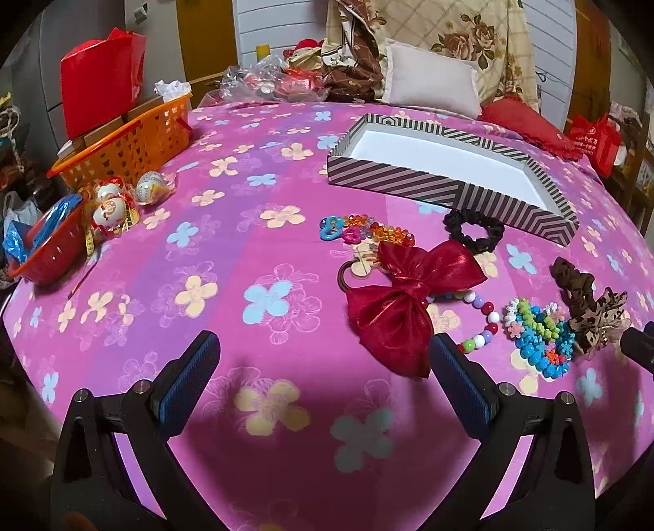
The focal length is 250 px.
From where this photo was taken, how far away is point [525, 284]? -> About 0.18 m
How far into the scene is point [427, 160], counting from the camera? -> About 0.33 m
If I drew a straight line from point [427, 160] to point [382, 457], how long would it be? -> About 0.37 m
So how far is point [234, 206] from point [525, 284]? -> About 0.31 m
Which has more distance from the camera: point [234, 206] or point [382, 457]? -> Point [234, 206]
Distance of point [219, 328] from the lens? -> About 0.16 m
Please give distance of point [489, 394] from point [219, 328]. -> About 0.16 m
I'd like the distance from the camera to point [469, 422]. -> About 0.06 m
